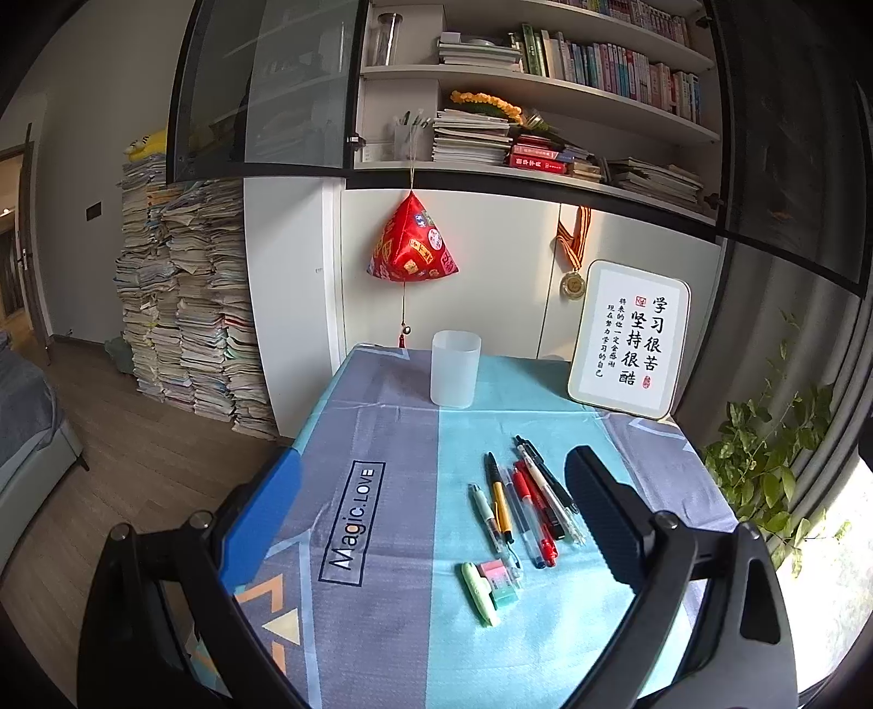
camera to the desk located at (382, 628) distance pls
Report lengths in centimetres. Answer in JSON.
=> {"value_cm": 20.3}
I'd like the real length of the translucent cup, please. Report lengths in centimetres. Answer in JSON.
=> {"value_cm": 11.6}
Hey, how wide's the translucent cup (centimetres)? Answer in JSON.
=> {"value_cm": 6.7}
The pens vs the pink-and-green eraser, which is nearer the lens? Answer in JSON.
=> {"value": "pink-and-green eraser"}
